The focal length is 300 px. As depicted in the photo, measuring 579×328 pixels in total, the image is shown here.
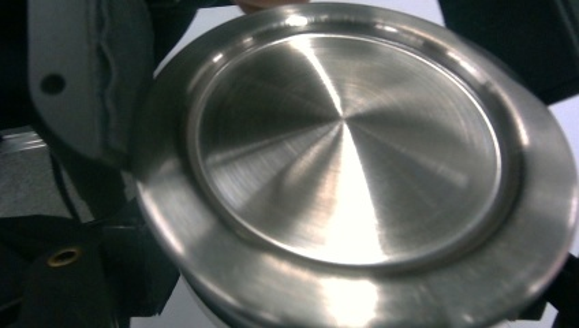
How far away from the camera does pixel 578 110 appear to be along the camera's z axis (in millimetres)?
282
